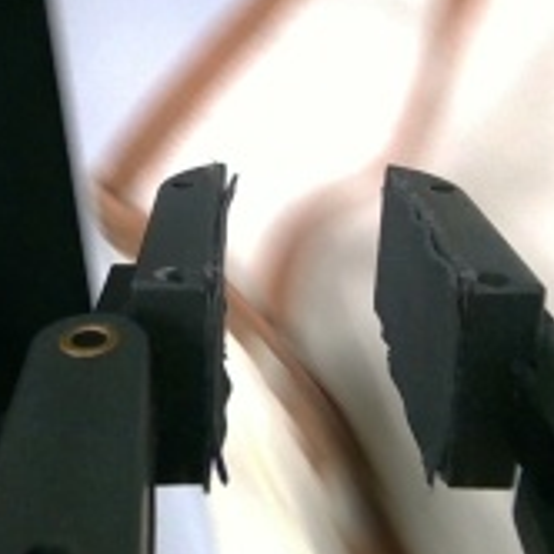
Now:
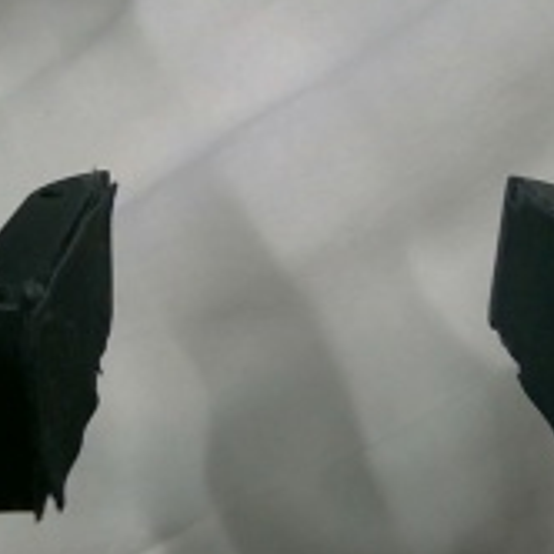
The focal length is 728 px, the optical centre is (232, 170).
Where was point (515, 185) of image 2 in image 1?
on the gripper
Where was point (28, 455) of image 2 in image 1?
on the gripper
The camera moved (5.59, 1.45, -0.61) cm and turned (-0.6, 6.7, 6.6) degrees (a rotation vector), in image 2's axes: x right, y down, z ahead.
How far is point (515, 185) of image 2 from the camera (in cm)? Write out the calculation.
Match in image 1: it moves with the camera, so can't triangulate
Depth by eye ≈ 9.4 cm
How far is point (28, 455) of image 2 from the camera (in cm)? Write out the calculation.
Match in image 1: it moves with the camera, so can't triangulate
Depth by eye ≈ 6.8 cm
